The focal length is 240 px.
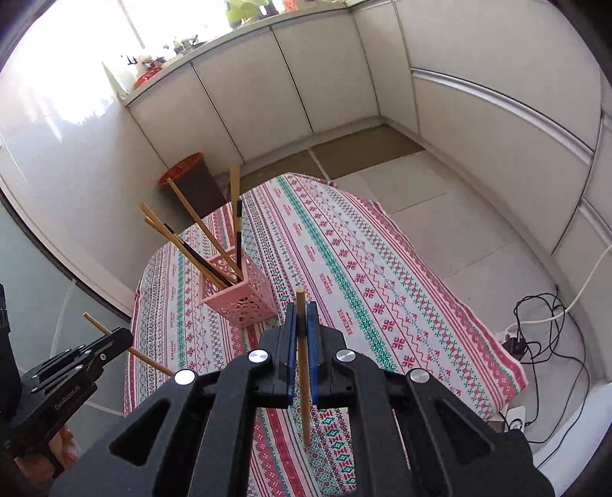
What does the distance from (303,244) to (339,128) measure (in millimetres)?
1017

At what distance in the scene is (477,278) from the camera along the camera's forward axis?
506 mm

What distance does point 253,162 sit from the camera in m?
1.219

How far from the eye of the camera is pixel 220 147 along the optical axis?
1.094 metres

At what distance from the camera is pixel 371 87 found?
98.3cm

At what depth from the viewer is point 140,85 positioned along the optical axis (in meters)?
0.712

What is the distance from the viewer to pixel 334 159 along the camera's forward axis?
1085 millimetres

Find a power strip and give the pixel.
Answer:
(516,418)

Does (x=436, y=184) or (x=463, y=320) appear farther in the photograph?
(x=436, y=184)

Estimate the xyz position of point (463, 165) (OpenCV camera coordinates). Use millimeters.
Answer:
(575, -312, 655)

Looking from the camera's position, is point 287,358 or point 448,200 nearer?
point 287,358

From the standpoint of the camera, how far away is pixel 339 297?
0.335 metres

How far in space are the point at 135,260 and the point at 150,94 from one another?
0.813 meters

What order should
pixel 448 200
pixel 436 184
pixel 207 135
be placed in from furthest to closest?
pixel 207 135 > pixel 436 184 > pixel 448 200

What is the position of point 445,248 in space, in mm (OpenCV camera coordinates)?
(419, -12, 597)

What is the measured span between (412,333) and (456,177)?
783mm

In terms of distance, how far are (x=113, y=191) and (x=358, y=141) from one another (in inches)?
45.69

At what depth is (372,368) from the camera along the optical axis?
68 mm
